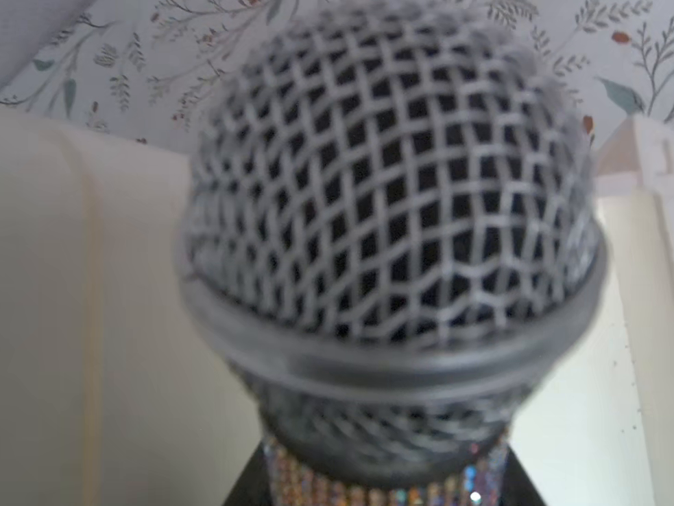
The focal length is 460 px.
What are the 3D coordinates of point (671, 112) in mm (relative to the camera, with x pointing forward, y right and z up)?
(233, 188, 73)

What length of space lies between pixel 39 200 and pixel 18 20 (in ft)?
1.582

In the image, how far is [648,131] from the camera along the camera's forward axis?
0.115 m

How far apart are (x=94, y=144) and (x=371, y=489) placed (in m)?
0.069

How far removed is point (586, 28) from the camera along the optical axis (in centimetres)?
24.9

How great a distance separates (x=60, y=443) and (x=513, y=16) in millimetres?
293

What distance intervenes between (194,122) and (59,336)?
314mm

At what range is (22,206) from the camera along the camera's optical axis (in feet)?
0.233

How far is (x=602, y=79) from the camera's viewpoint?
0.246 metres

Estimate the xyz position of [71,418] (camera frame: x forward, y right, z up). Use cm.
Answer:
(7.7, -3.9, -2.3)

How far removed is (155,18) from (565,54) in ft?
1.048

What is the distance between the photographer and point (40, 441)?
2.89 inches

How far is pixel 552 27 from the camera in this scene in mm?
256

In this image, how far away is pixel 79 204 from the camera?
78 mm

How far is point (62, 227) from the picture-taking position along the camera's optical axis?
0.247ft

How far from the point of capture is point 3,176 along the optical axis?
7.0 cm

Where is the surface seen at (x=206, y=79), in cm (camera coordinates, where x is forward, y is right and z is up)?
(35.8, -9.9, 12.7)
